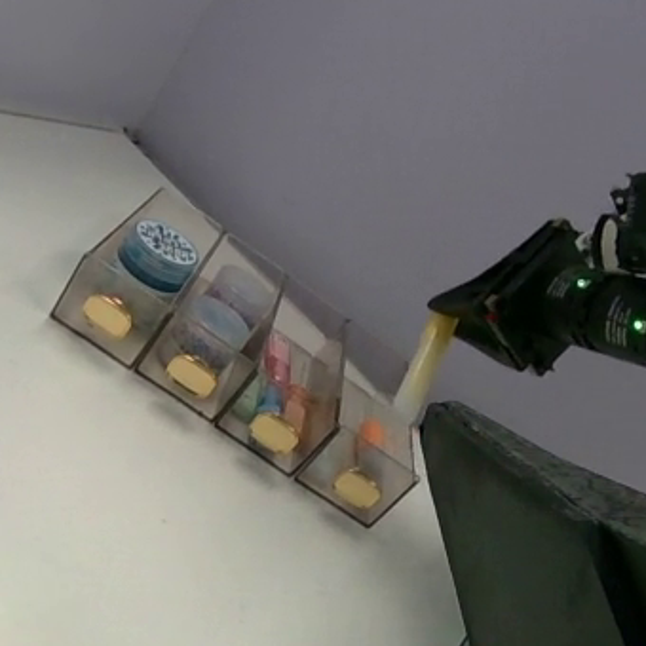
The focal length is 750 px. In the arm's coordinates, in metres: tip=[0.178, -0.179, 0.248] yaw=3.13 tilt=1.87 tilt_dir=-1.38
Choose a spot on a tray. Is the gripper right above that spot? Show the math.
Tray: at (78, 295)
Where the gripper would land: below the picture
Offset right in the picture ≈ -0.002 m
Offset up in the picture ≈ 0.387 m
Picture right, in the arm's axes = (cos(yaw), sin(yaw)) = (cos(3.13), sin(3.13)) = (-1.000, 0.012)
Picture up, in the arm's axes = (-sin(yaw), cos(yaw)) = (-0.012, -1.000)
Move = offset right * picture right + offset up * picture up = -0.002 * (-1.000, 0.012) + 0.387 * (-0.012, -1.000) = (-0.003, -0.387) m
Target = tip + move = (0.178, -0.179) + (-0.003, -0.387) = (0.175, -0.566) m
Distance to move = sqrt((-0.003)^2 + (-0.387)^2) = 0.387 m
Lined up (within 0.02 m)? 0.387 >= 0.02, so no
